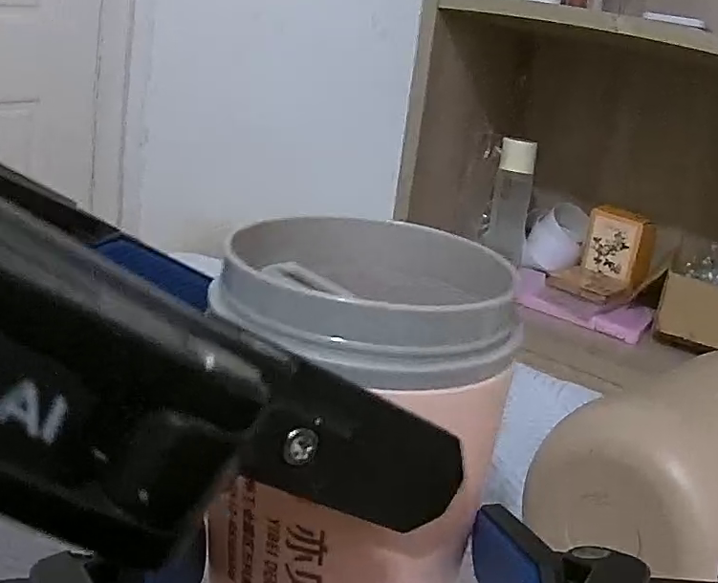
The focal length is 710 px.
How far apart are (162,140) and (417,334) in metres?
1.390

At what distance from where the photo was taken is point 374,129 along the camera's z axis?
112.4 cm

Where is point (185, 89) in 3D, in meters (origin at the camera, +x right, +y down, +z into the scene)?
(-0.335, -0.402, 1.331)

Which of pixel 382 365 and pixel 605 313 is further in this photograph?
pixel 605 313

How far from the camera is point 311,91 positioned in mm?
1174

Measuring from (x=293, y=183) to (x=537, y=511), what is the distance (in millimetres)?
1079

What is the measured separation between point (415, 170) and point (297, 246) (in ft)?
1.934

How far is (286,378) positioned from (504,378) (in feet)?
0.149

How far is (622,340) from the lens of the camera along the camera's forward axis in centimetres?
68.5

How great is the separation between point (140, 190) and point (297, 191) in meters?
0.424

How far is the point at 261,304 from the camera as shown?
0.107 m

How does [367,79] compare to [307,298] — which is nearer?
[307,298]

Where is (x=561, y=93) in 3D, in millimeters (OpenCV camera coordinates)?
(260, -259, 868)

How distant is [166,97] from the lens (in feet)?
4.477

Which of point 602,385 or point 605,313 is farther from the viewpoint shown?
point 605,313

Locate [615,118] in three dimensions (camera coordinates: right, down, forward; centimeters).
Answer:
(32.1, -22.3, 83.9)

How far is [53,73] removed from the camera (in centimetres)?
122.4

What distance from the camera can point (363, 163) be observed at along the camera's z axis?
1.147 metres

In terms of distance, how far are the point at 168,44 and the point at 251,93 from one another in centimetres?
24.2

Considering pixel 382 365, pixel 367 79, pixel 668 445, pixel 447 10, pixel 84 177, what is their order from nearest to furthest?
pixel 382 365
pixel 668 445
pixel 447 10
pixel 367 79
pixel 84 177

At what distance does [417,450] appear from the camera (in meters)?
0.096

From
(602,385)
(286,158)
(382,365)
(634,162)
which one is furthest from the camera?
(286,158)

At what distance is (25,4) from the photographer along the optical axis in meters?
1.126
